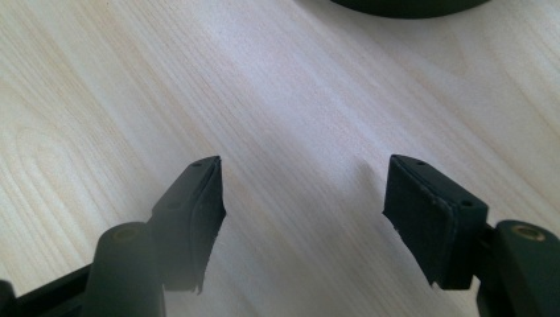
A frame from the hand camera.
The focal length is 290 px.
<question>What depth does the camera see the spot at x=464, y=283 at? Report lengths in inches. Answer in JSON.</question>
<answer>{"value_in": 2.8}</answer>
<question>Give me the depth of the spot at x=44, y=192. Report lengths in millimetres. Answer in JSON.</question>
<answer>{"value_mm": 127}</answer>
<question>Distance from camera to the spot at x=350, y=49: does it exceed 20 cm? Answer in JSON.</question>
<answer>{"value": false}</answer>
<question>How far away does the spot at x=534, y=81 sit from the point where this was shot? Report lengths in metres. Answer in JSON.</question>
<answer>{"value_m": 0.121}</answer>
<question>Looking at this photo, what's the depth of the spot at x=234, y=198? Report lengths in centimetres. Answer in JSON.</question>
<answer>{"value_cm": 12.3}</answer>
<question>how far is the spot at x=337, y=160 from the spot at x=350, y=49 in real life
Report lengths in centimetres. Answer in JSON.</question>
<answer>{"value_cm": 4.9}</answer>
